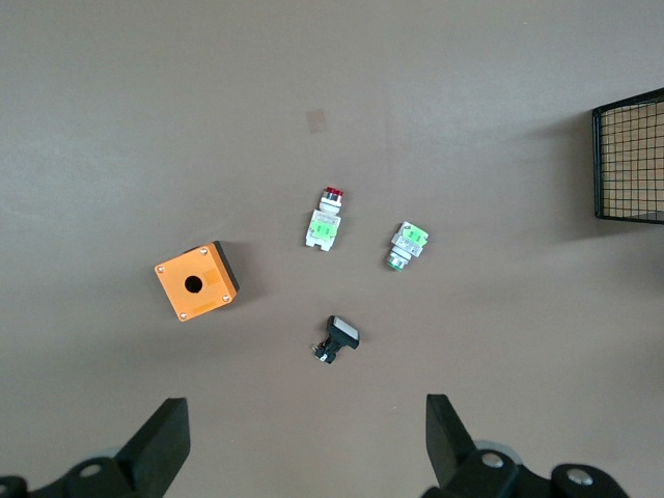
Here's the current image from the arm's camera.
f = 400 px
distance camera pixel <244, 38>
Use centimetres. 51.1 centimetres.
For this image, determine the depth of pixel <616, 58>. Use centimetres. 55.1 centimetres.
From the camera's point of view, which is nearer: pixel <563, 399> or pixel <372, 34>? Pixel <372, 34>.
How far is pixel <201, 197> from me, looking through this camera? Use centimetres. 53.8 centimetres.
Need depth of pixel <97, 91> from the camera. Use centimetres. 50.8 centimetres.
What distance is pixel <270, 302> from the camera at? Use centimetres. 56.8 centimetres.
